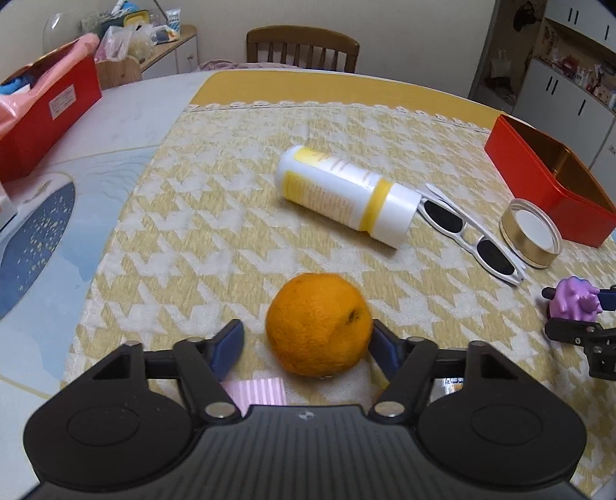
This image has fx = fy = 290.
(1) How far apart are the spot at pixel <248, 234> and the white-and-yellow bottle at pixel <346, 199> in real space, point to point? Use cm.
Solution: ~7.7 centimeters
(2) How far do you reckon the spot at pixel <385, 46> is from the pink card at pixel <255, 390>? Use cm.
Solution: ~133.3 centimeters
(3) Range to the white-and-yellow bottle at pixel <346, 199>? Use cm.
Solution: ~19.7 centimeters
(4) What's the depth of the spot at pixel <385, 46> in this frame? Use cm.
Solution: ~96.4 centimeters
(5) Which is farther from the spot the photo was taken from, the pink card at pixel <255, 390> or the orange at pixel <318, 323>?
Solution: The pink card
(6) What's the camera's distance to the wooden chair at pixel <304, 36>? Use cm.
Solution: ~86.2 centimeters
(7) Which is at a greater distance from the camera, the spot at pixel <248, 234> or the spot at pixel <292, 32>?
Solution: The spot at pixel <292, 32>
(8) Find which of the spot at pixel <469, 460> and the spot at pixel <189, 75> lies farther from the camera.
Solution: The spot at pixel <189, 75>
